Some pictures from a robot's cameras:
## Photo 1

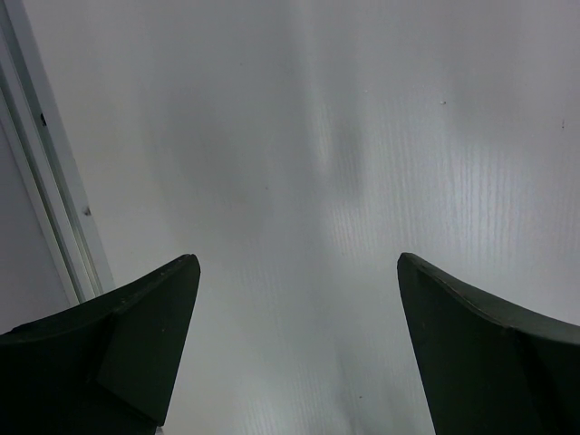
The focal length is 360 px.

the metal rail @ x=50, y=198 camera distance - 285 mm
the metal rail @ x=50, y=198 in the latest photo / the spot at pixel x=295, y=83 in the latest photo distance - 219 mm
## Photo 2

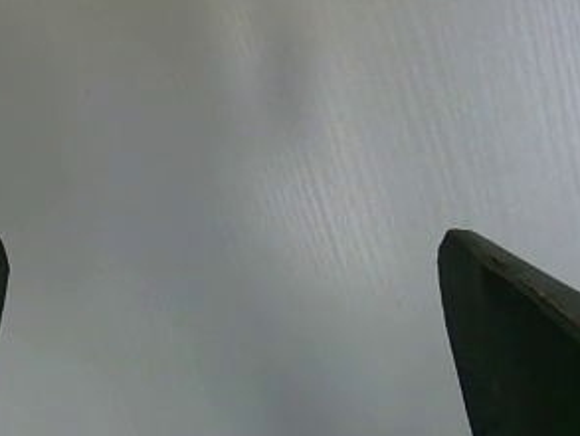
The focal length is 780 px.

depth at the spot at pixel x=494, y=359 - 124 mm
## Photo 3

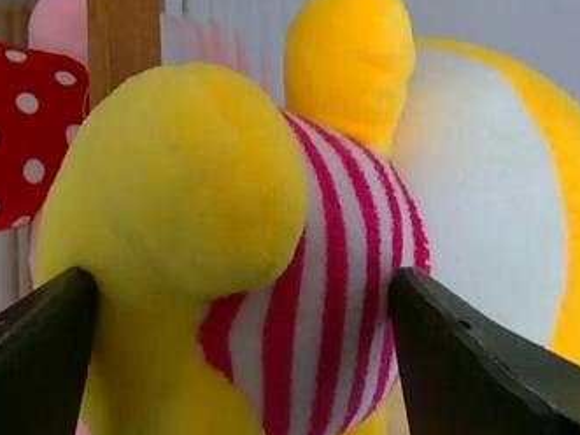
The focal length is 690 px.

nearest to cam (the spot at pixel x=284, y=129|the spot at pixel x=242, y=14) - the spot at pixel x=284, y=129
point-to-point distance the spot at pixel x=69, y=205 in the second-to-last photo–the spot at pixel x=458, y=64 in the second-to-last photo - 167 mm
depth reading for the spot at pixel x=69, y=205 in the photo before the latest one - 312 mm
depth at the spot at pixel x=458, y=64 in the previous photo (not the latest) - 312 mm
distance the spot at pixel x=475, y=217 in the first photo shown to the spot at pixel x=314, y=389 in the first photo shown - 195 mm
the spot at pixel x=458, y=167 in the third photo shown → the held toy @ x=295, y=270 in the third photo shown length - 60 mm
